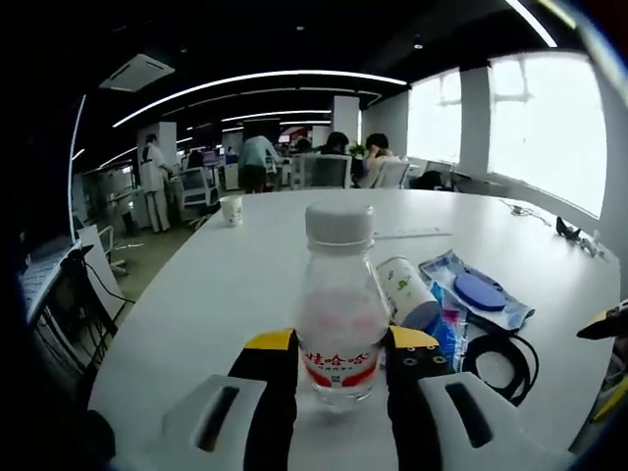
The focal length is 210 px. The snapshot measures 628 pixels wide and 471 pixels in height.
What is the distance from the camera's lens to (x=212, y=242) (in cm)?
46.4

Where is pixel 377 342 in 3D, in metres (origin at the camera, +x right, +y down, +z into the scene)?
(0.021, 0.048, 0.090)

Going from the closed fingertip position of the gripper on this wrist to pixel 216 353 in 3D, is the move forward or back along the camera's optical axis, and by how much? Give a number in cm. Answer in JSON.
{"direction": "forward", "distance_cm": 6.7}

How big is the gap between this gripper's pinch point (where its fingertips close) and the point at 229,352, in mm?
161

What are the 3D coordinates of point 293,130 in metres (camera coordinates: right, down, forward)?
(-1.185, -3.275, 5.376)

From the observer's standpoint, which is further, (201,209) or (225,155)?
(225,155)

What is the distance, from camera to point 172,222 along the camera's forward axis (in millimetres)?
2667

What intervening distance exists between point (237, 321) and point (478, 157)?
3216 millimetres

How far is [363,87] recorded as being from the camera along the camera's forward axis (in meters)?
4.20

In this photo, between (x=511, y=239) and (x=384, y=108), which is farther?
(x=384, y=108)

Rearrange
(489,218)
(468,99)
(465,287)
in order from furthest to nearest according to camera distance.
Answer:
(468,99) > (489,218) > (465,287)

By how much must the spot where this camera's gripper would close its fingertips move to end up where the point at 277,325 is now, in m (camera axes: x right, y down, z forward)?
(-0.071, 0.056, 0.121)

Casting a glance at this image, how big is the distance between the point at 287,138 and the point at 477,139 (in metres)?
4.96

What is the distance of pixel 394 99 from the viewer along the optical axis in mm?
4074

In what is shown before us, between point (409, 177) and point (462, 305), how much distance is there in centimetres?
274.9

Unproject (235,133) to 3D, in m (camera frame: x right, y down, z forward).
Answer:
(-2.775, -3.018, 4.756)

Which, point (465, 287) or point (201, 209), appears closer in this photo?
point (465, 287)

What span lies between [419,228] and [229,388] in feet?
1.91

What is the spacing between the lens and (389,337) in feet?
0.32

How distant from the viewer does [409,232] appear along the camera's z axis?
1.727ft

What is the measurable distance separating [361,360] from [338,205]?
7.4cm

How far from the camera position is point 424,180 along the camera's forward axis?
8.047 ft

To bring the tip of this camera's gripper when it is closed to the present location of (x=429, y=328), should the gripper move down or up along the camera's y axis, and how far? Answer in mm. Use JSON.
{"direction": "down", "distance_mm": 47}

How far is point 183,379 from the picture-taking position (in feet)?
0.48

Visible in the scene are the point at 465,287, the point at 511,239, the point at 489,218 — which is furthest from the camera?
the point at 489,218

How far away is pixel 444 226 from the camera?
57.5cm

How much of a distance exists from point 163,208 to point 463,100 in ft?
16.01
